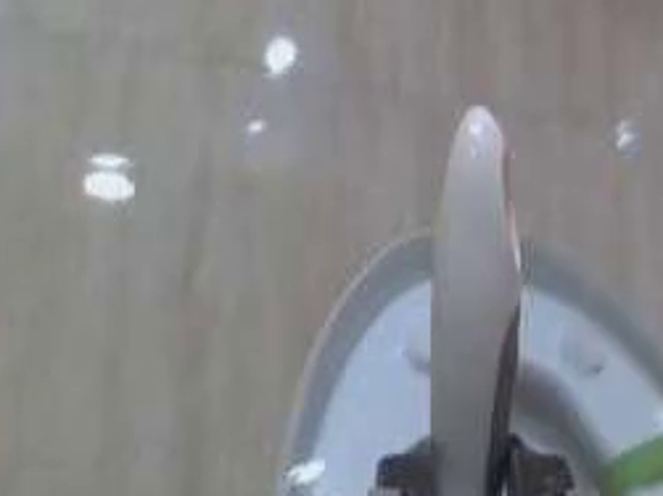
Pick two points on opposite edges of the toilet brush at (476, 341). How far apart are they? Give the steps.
Real size ≈ 2.0 cm
Endpoints: (432, 340), (519, 343)
Size in the image = √((519 − 432)² + (343 − 340)²) = 87 px
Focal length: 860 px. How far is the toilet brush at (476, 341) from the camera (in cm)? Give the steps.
Depth = focal length × real size ÷ size in the image = 860 × 2.0 ÷ 87 = 19.8 cm
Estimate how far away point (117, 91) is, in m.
0.936
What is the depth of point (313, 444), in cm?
61.8
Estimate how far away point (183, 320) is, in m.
0.908
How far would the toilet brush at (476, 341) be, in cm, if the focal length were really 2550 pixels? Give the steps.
Depth = focal length × real size ÷ size in the image = 2550 × 2.0 ÷ 87 = 58.6 cm
